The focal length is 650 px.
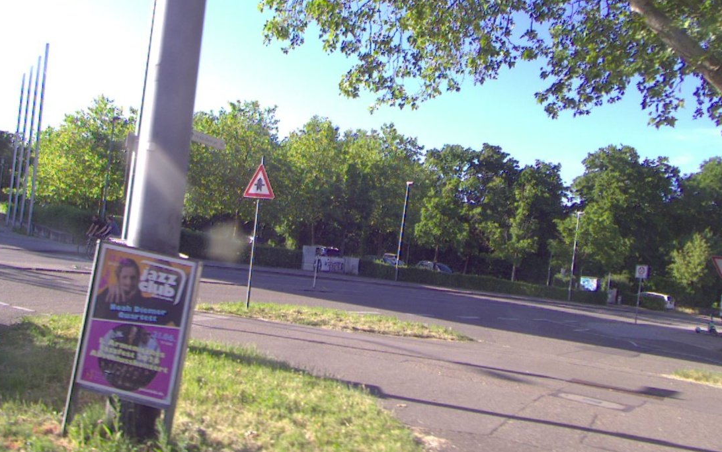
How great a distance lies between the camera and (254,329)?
11.7 meters

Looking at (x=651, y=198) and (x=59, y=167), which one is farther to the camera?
(x=651, y=198)

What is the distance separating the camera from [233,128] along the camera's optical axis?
53304mm

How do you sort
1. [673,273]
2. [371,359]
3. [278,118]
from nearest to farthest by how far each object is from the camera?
[371,359] → [278,118] → [673,273]

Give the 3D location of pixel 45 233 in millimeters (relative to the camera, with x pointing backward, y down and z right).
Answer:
(-35144, 386, -17695)

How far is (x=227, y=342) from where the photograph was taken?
31.3 feet

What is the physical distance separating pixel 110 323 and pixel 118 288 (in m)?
0.21

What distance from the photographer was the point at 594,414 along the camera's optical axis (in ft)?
24.5

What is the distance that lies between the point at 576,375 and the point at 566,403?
2.99 m

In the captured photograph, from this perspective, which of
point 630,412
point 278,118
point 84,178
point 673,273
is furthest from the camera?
point 673,273

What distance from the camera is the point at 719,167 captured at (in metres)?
75.0

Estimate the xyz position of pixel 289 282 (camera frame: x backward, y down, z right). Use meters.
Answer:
(-29.27, 2.46, -3.25)

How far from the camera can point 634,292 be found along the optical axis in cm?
6815

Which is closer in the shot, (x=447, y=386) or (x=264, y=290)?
(x=447, y=386)

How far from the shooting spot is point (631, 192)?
229 ft

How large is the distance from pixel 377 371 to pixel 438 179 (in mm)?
67500

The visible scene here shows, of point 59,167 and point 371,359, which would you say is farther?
point 59,167

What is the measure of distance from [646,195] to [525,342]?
196 feet

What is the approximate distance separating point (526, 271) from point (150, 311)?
71377mm

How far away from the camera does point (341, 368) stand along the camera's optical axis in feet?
28.4

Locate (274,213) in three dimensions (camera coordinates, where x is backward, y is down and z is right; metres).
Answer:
(-51.76, -0.93, -6.98)

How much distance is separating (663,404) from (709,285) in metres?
67.3

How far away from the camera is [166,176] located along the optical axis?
3.87 m
